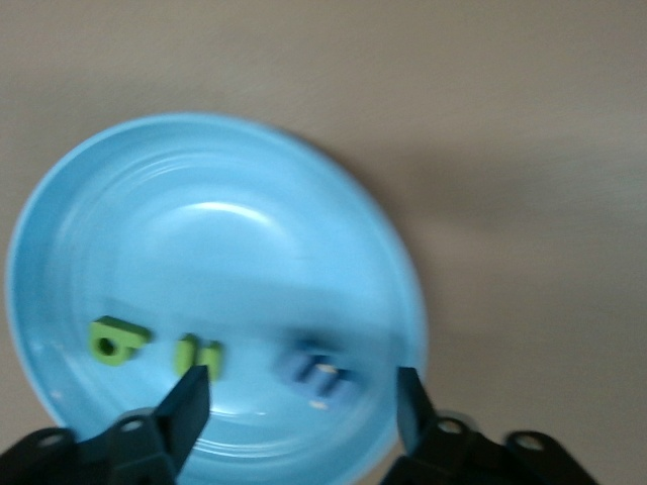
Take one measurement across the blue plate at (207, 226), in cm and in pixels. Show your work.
Physical size ~ 20.8 cm
Edge pixels: (7, 299), (421, 299)
Size in pixels = 421 - 7 = 414 px
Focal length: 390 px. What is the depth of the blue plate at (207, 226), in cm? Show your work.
Distance from the camera = focal length * physical size / size in pixels = 390 * 20.8 / 414 = 19.6 cm
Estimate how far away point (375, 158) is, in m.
0.18
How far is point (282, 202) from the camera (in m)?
0.18
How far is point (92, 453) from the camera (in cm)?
10.5
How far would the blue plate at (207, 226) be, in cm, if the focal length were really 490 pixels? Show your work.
Distance from the camera = focal length * physical size / size in pixels = 490 * 20.8 / 414 = 24.6 cm
